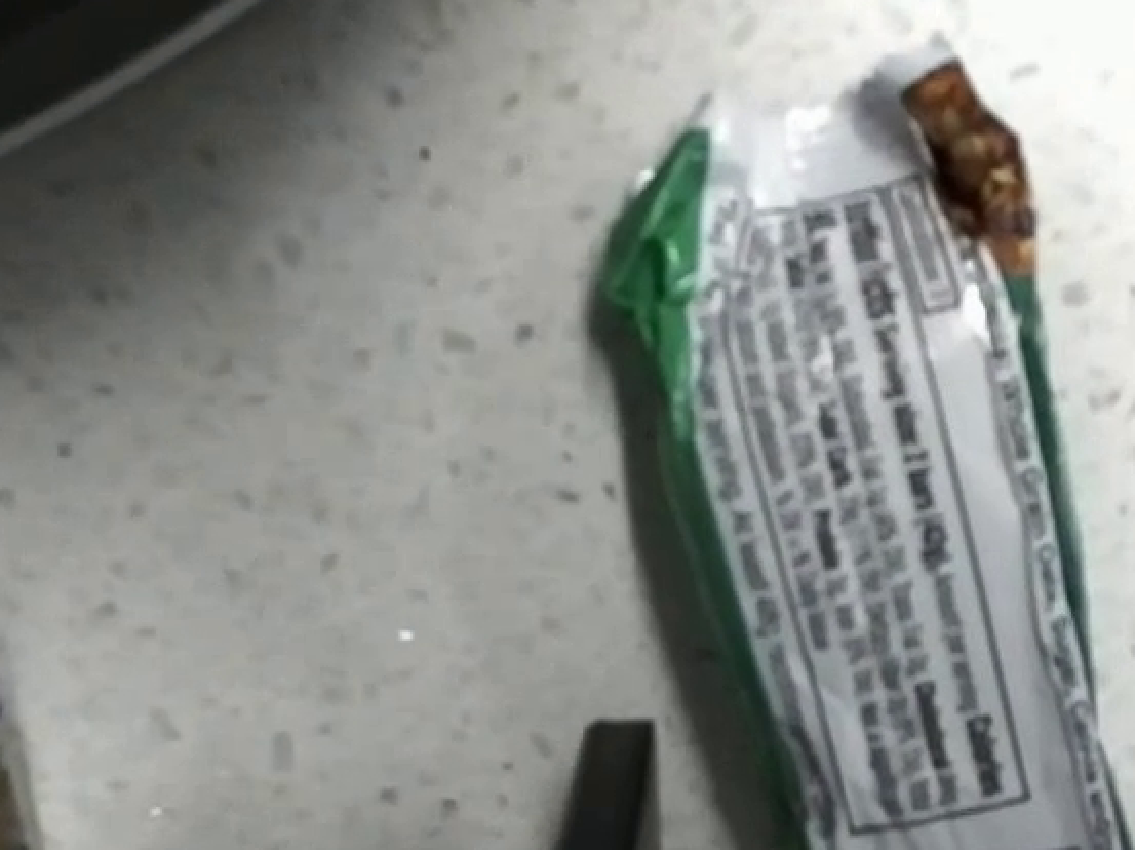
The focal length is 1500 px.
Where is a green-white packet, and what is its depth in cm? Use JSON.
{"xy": [815, 280], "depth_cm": 14.9}
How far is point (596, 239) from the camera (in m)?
0.16
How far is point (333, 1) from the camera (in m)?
0.16
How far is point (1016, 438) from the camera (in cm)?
14.6
